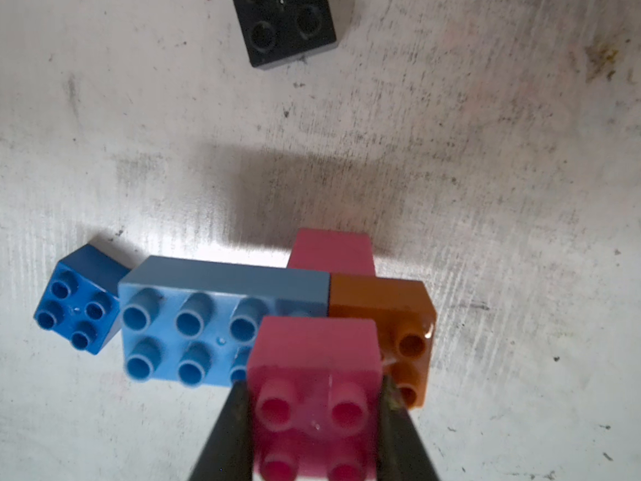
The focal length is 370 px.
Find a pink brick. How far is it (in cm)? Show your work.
Pixel: (314, 366)
Endpoints: (252, 401), (377, 405)
Apparent size = √((377 - 252)² + (405 - 401)²) = 125 px
True size ≈ 2.9 cm
Depth = focal length · true size / apparent size = 370 · 2.9 / 125 = 8.6 cm
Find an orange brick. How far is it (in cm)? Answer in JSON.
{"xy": [391, 302], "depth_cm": 11.2}
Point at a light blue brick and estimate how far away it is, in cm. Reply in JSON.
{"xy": [197, 307], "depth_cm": 10.7}
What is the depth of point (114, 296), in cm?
15.8
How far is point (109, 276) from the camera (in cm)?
16.3
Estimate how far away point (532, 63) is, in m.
0.148
